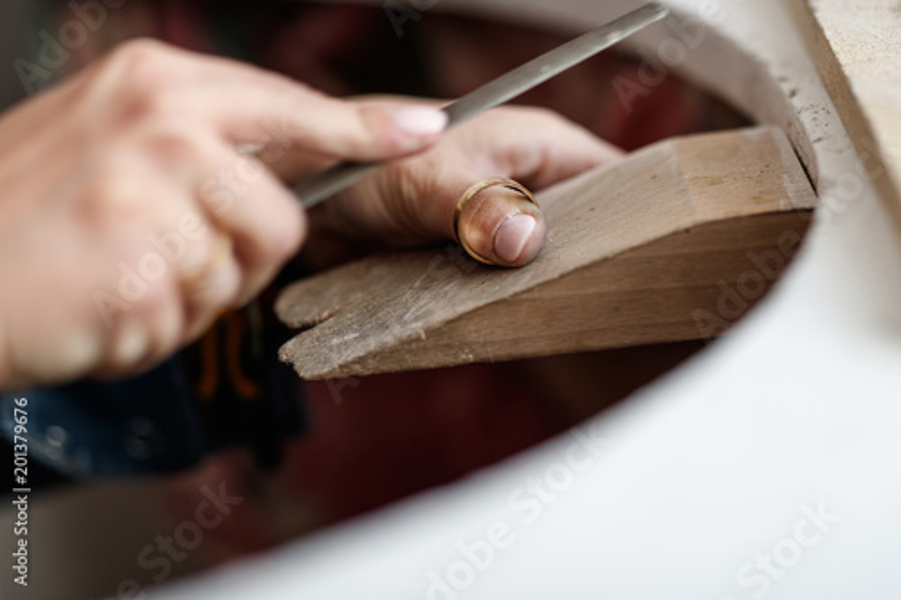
1. In this picture, how far from the camera is the wooden block @ (586, 269) (metres)?
0.273 m
2. What distance is the surface at (395, 134) from the camera at (metres)?
0.280 m
3. Depth estimate for the gold ring @ (473, 195), please. Use metres.
0.291 m
4. camera to the surface at (696, 496) distance pls
Use metres.
0.244 m
5. depth of the surface at (427, 188)
Use metres.
0.319 m
6. 0.4 m: is the surface at (148, 65) farther than that from the camera?
no
7. What is the Euclidean distance between the surface at (395, 134) and the gold ring @ (473, 195) (metres)?
0.023 m
